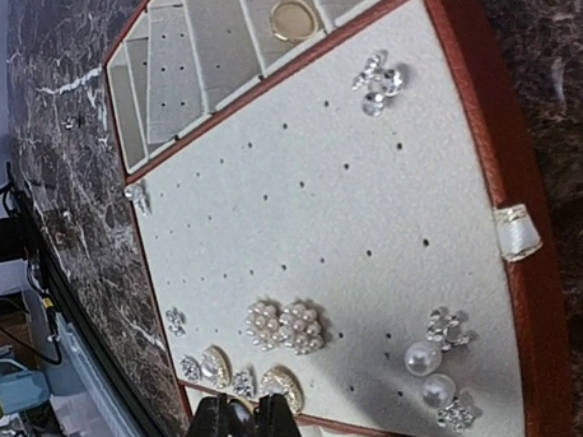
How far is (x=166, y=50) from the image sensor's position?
14.5 cm

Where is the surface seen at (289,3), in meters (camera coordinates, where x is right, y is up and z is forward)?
(0.001, 0.056, 0.105)

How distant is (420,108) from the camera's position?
2.93 inches

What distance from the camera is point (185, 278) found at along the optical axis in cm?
15.4

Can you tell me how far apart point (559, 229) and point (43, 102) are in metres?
0.435

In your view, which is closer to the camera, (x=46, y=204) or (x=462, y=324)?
(x=462, y=324)

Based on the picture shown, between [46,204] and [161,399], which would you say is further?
[46,204]

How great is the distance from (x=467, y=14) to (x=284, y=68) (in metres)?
0.045

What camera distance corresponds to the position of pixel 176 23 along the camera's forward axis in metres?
0.144

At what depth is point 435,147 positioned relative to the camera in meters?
0.074

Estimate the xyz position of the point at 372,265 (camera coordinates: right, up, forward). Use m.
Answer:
(0.017, -0.010, 0.090)

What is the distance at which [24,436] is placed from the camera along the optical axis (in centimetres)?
296.8

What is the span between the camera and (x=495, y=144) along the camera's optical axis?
0.220 feet

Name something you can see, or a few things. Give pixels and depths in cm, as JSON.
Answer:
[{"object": "jewelry", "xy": [285, 325], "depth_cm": 10.9}, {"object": "tray", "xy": [541, 319], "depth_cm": 7.0}]

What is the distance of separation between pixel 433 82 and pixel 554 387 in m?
0.063

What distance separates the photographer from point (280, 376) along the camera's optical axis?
0.385 feet

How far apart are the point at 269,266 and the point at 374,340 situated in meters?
0.036

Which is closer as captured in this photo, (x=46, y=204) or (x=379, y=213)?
(x=379, y=213)
